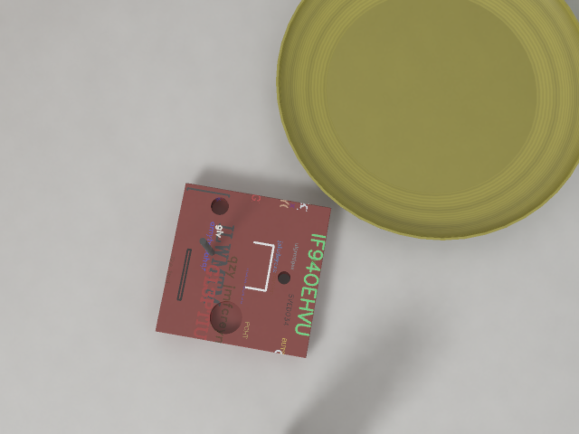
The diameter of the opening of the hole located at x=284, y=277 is 1 centimetre.
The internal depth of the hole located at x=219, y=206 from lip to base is 1 centimetre.
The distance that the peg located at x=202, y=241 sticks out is 6 centimetres.
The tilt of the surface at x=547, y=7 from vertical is 61°.
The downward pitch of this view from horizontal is 80°.
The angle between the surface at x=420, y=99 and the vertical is 90°.
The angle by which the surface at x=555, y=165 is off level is 24°.
